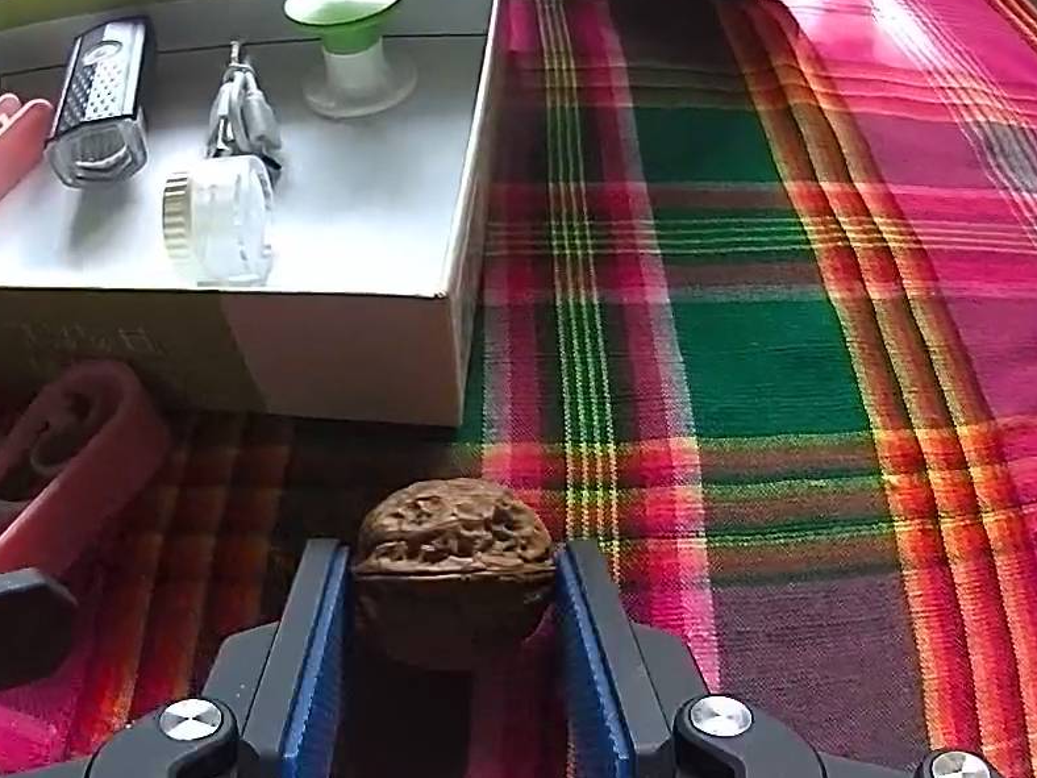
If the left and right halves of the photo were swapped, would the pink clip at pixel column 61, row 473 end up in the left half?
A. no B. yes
A. no
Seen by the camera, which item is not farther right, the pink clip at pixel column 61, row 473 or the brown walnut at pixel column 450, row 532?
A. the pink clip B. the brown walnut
A. the pink clip
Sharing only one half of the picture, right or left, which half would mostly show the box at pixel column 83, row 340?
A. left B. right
A. left
